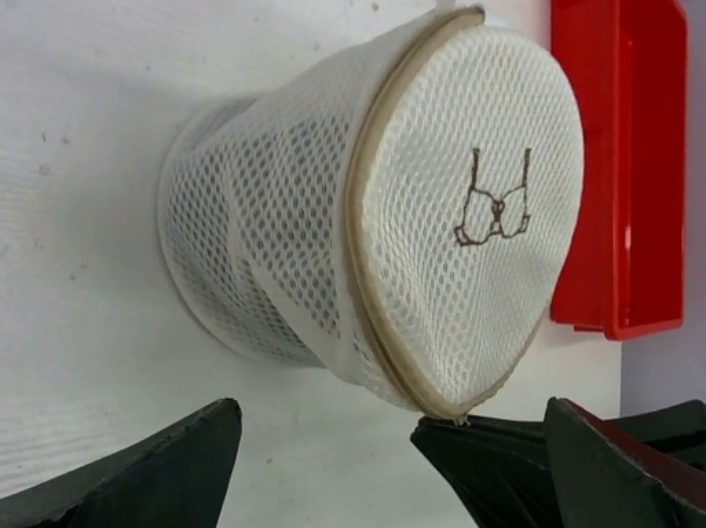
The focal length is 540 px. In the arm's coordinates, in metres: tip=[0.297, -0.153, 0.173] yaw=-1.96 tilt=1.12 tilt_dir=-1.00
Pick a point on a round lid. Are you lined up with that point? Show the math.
Round lid: pixel (461, 205)
Where the gripper would land, going straight down: (140, 365)
Error right in the image ≈ 0.054 m
Error up in the image ≈ 0.065 m
Image right, in the arm's axes = (cos(yaw), sin(yaw)) = (cos(-1.96), sin(-1.96)) = (-0.379, -0.925)
Image up, in the arm's axes = (-sin(yaw), cos(yaw)) = (0.925, -0.379)
Move = error right * image right + error up * image up = 0.054 * (-0.379, -0.925) + 0.065 * (0.925, -0.379) = (0.040, -0.075) m
Goal = tip + move = (0.297, -0.153) + (0.040, -0.075) = (0.337, -0.228) m
Distance to move = sqrt(0.040^2 + (-0.075)^2) = 0.085 m
Lined up (within 0.02 m)? 0.085 >= 0.02, so no
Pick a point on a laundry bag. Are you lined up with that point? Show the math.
Laundry bag: pixel (366, 219)
Where the gripper would land, going straight down: (140, 365)
Error right in the image ≈ 0.012 m
Error up in the image ≈ 0.056 m
Image right, in the arm's axes = (cos(yaw), sin(yaw)) = (cos(-1.96), sin(-1.96)) = (-0.379, -0.925)
Image up, in the arm's axes = (-sin(yaw), cos(yaw)) = (0.925, -0.379)
Move = error right * image right + error up * image up = 0.012 * (-0.379, -0.925) + 0.056 * (0.925, -0.379) = (0.047, -0.032) m
Goal = tip + move = (0.297, -0.153) + (0.047, -0.032) = (0.344, -0.185) m
Distance to move = sqrt(0.047^2 + (-0.032)^2) = 0.057 m
Lined up (within 0.02 m)? 0.057 >= 0.02, so no
